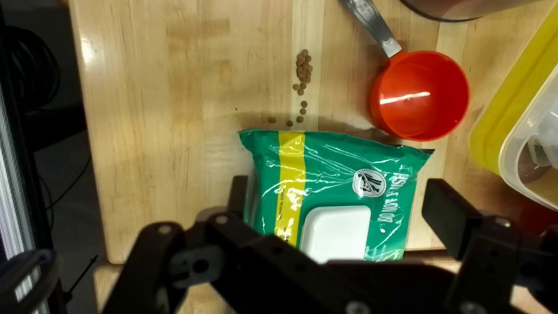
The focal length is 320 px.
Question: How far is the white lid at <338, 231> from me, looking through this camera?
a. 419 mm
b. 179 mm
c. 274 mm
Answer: c

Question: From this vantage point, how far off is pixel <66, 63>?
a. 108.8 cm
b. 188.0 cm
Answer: a

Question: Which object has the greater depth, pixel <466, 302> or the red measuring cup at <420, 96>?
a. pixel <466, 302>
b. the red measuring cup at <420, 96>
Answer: b

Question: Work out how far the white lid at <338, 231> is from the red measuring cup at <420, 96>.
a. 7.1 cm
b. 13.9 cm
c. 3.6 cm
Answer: b

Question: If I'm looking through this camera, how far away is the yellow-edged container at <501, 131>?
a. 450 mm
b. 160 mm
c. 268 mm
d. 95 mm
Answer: c

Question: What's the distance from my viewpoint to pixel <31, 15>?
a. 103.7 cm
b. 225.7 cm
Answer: a

